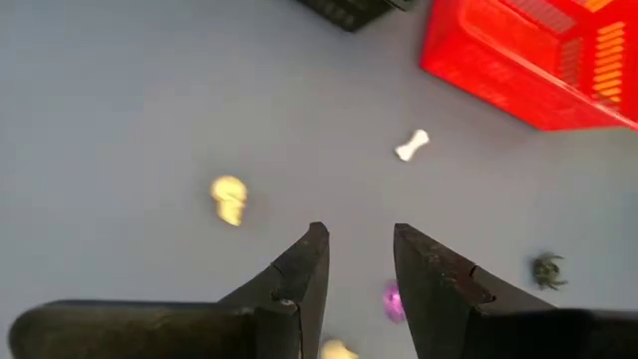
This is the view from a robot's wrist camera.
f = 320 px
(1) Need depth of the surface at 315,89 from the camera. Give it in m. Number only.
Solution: 0.199
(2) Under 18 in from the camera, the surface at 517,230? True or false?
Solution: True.
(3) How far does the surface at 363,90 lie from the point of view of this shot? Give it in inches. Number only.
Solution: 8.3
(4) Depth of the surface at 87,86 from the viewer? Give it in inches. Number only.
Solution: 6.2
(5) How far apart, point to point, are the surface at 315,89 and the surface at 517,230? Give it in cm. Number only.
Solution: 18.4
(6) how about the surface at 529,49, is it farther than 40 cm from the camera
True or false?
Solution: False.
